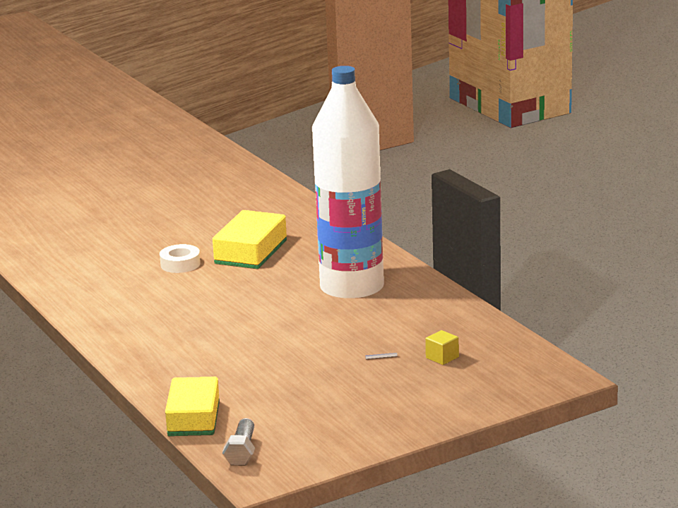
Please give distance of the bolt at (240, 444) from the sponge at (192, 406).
0.10 m.

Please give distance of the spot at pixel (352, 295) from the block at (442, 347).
0.24 m.

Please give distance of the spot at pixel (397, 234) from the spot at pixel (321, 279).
2.33 m.

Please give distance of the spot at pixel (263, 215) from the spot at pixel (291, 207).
0.14 m.

